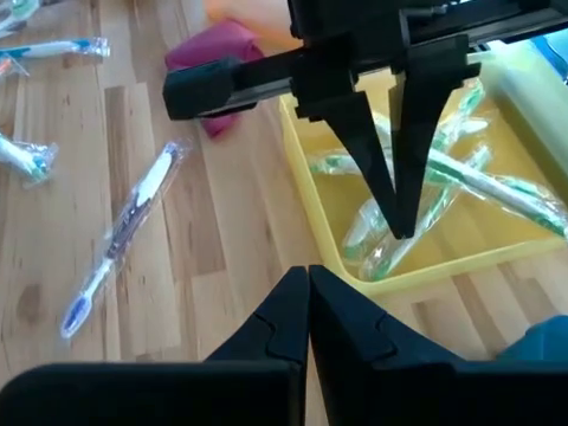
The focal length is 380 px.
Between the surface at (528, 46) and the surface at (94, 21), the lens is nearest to the surface at (528, 46).
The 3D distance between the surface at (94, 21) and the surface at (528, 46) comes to 18.5 inches.
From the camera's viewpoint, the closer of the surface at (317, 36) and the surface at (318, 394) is the surface at (317, 36).
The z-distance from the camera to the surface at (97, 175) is 13.6 inches.
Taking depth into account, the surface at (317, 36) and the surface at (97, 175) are 10.6 inches apart.
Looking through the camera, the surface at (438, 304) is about 12.0 inches away.
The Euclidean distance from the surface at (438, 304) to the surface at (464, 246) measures 2.4 inches.
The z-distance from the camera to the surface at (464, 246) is 13.0 inches.
